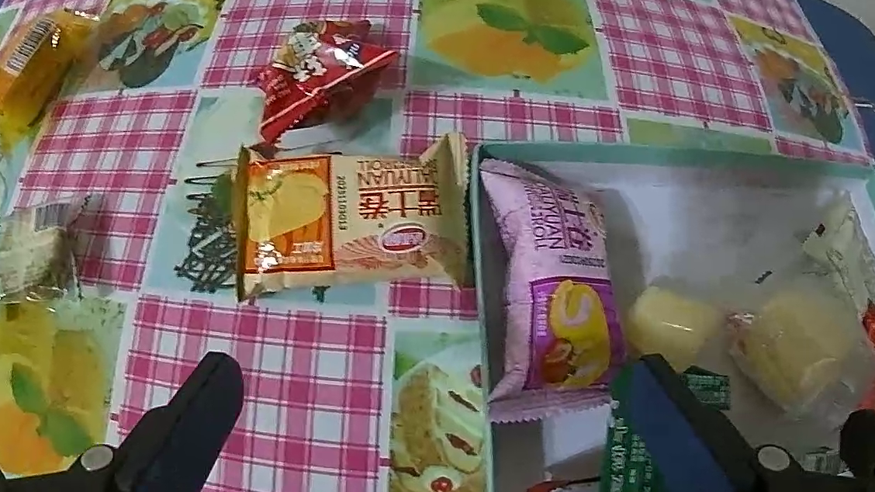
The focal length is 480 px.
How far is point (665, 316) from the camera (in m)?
0.171
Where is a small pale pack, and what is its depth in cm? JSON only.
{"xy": [34, 247], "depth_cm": 17.9}
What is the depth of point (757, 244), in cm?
21.7
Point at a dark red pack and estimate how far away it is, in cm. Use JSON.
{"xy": [318, 72], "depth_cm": 20.7}
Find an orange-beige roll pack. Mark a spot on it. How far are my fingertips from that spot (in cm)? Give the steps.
Where the fingertips would meet: at (430, 348), depth ≈ 13.1 cm
Orange-beige roll pack: at (349, 223), depth ≈ 18.2 cm
Forward = object depth − fingertip depth = 18.2 − 13.1 = 5.1 cm
Right of the fingertips ≈ -3.1 cm
Down from the fingertips ≈ -3.5 cm
Total distance = √(forward² + right² + down²) = √(5.1² + (-3.1)² + (-3.5)²) = 6.9 cm
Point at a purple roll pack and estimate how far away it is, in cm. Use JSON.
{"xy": [551, 280], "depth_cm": 16.3}
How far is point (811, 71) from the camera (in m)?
0.286
